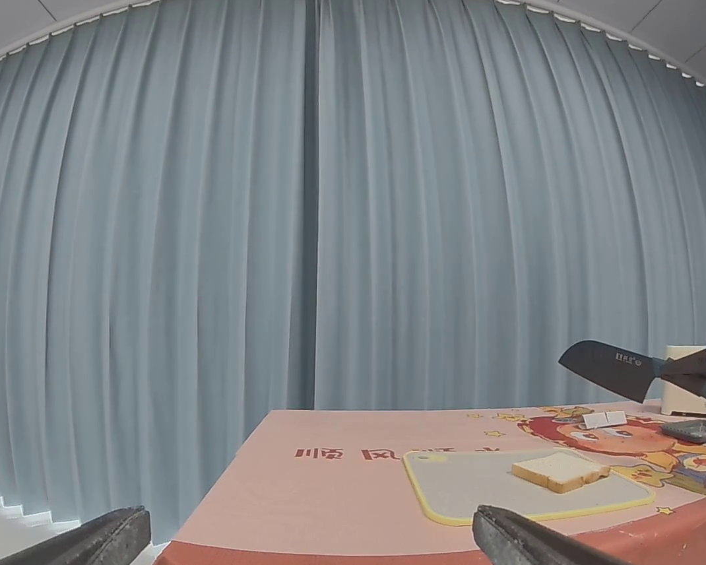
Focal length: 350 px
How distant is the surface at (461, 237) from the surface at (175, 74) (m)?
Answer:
1.49
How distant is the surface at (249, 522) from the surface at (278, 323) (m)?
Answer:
1.02
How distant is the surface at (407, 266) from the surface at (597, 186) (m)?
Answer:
1.08
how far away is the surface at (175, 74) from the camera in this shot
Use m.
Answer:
1.41
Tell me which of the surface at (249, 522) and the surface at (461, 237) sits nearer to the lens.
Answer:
surface at (249, 522)
